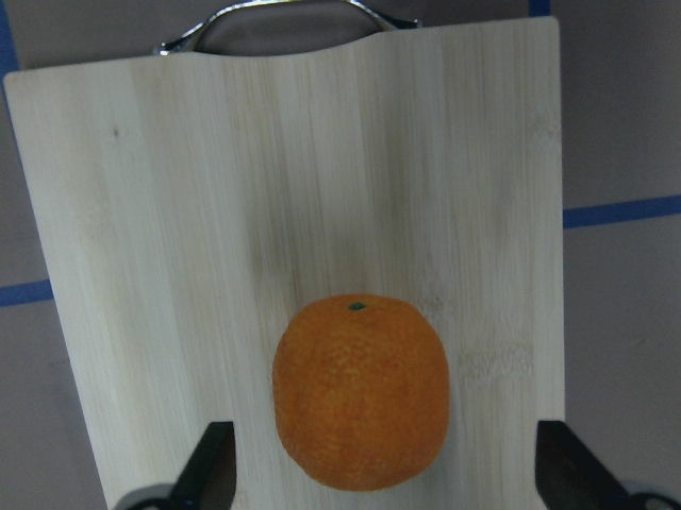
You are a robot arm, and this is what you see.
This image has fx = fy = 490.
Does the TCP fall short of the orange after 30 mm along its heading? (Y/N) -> N
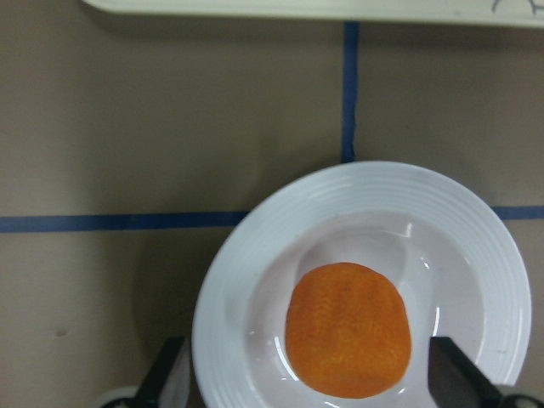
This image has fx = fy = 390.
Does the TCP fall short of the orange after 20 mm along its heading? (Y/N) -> Y
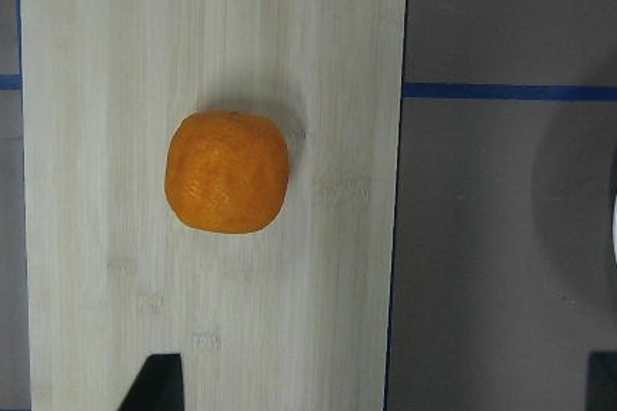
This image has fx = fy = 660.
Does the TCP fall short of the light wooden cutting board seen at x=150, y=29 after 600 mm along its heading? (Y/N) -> N
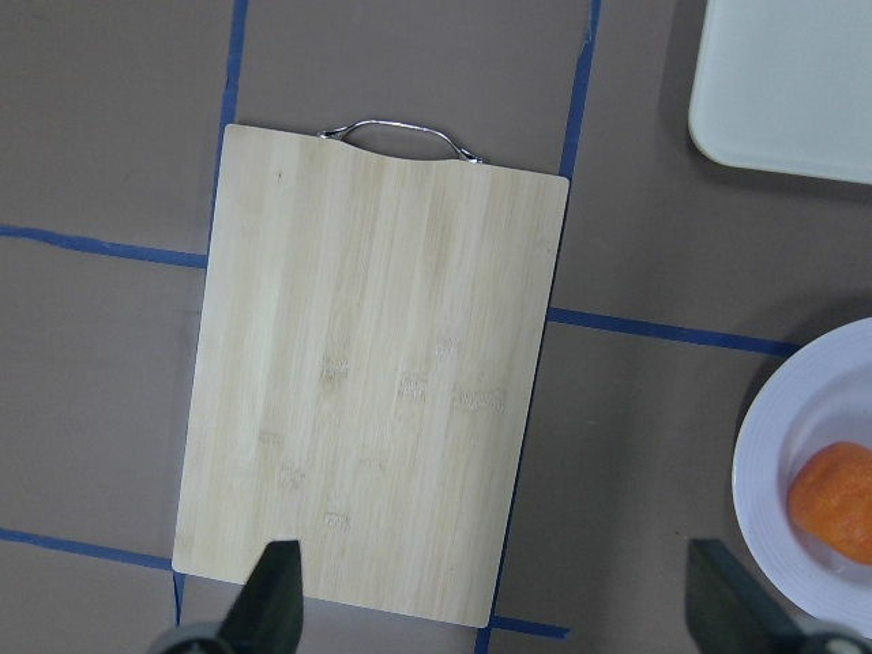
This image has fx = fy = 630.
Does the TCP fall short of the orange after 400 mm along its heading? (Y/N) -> N
